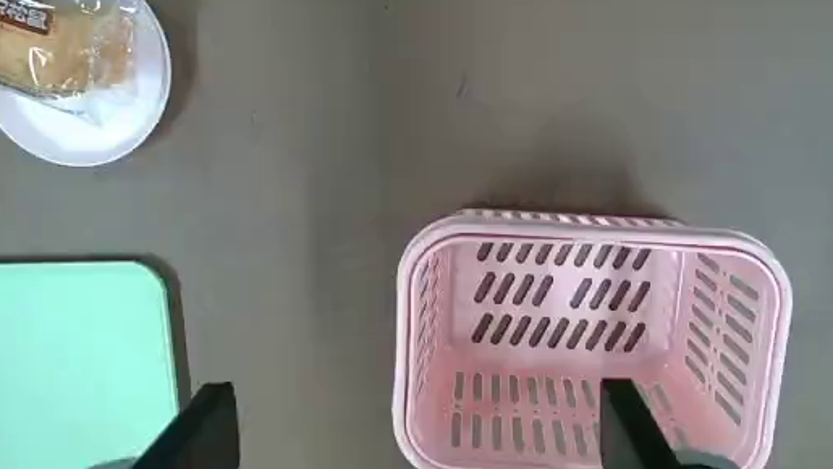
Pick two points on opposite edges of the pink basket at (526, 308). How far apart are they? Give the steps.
Real span ≈ 27.4 cm
Edge pixels: (399, 342), (782, 365)
Apparent span = √((782 - 399)² + (365 - 342)²) = 384 px
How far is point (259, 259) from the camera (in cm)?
60.3
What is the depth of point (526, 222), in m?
0.44
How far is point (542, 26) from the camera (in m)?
0.56
